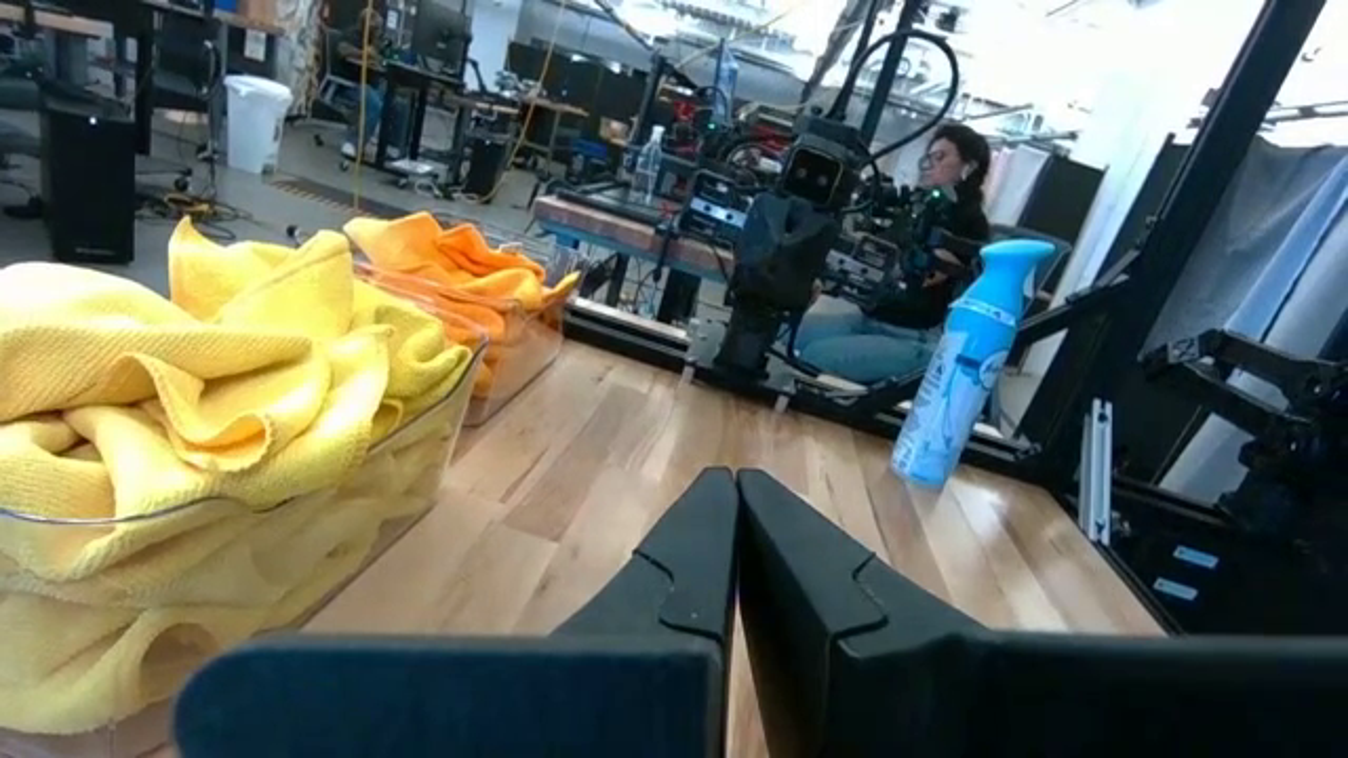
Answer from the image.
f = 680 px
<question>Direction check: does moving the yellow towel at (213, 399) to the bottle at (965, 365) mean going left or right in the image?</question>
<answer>right</answer>
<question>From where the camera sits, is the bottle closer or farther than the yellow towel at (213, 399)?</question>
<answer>farther</answer>
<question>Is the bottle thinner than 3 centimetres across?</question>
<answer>No</answer>
